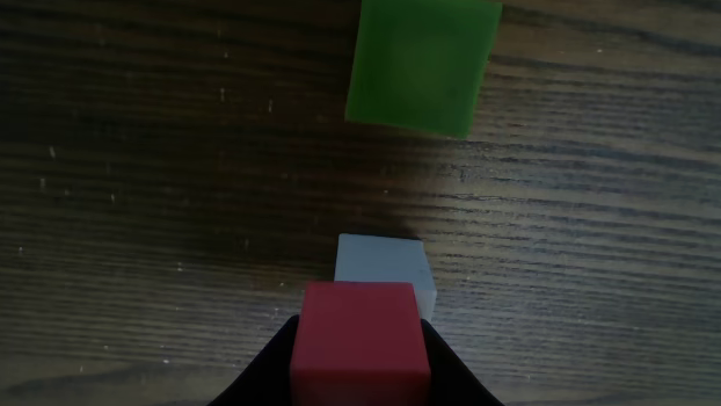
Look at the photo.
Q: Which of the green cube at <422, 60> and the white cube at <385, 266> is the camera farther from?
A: The white cube
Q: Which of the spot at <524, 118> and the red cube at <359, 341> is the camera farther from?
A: The spot at <524, 118>
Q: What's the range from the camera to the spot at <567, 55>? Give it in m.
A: 0.096 meters
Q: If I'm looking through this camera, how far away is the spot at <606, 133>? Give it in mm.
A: 104 millimeters
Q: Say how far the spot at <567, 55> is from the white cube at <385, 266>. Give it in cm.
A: 7.2 centimeters
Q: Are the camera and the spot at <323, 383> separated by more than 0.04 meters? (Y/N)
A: Y
